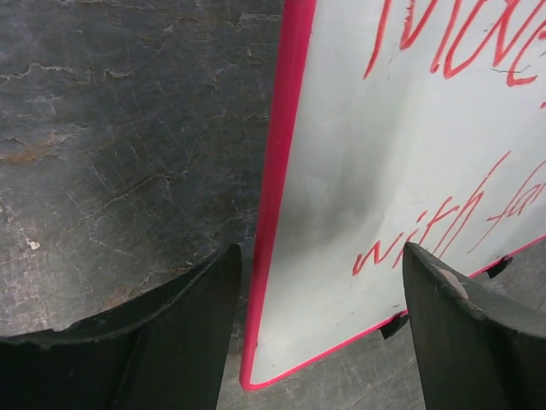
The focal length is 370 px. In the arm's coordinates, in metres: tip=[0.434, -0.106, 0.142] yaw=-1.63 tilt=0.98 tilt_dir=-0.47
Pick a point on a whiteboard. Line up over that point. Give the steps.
Whiteboard: at (340, 187)
Where the gripper would land: (311, 250)
Error right in the image ≈ 0.001 m
Error up in the image ≈ 0.025 m
Image right, in the arm's axes = (cos(yaw), sin(yaw)) = (cos(-1.63), sin(-1.63)) = (-0.059, -0.998)
Image up, in the arm's axes = (-sin(yaw), cos(yaw)) = (0.998, -0.059)
Move = error right * image right + error up * image up = 0.001 * (-0.059, -0.998) + 0.025 * (0.998, -0.059) = (0.025, -0.002) m
New position = tip + move = (0.434, -0.106) + (0.025, -0.002) = (0.459, -0.108) m
Length of the move = sqrt(0.025^2 + (-0.002)^2) = 0.025 m
Lined up before the move (within 0.02 m)? 0.025 >= 0.02, so no
